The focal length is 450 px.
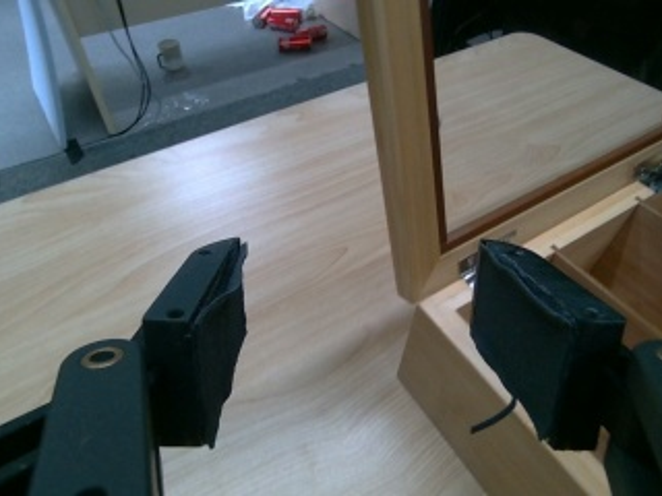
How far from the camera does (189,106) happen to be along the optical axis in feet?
5.43

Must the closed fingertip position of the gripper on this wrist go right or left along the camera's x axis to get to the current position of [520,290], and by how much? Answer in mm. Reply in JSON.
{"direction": "right", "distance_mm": 28}

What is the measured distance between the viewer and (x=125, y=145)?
1.49 m

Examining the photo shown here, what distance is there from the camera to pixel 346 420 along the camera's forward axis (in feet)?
0.79

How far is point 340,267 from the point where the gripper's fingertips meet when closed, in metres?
0.20

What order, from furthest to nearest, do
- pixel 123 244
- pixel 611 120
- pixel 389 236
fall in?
pixel 611 120, pixel 123 244, pixel 389 236

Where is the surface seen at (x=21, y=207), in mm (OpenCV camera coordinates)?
(-244, -32, 346)

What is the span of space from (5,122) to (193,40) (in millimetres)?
862

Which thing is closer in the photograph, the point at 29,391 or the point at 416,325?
the point at 416,325

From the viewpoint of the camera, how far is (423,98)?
168mm

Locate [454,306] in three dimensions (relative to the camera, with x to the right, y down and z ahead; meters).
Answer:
(0.055, 0.026, 0.202)

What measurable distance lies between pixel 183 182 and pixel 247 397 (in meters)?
0.20

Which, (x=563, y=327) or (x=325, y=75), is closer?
(x=563, y=327)

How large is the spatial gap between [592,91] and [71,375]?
0.55 m

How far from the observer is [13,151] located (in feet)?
4.79

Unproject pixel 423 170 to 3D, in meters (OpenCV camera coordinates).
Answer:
(0.037, -0.031, 0.181)

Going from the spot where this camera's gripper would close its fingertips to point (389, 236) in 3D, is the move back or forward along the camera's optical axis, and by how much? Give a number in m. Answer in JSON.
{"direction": "forward", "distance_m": 0.083}

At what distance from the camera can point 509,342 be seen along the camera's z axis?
0.09 metres

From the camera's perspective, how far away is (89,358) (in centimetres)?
6.6

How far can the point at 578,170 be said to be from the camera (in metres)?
0.24

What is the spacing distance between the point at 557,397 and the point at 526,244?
0.17 meters

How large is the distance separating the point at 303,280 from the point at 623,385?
0.24m

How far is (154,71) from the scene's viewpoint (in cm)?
183.1

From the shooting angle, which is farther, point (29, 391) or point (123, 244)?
point (123, 244)

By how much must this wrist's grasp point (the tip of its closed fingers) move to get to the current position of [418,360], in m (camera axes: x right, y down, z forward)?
(0.037, 0.049, 0.110)

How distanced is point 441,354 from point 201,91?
1.75 metres

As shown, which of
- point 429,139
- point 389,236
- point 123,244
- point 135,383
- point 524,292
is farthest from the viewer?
point 123,244
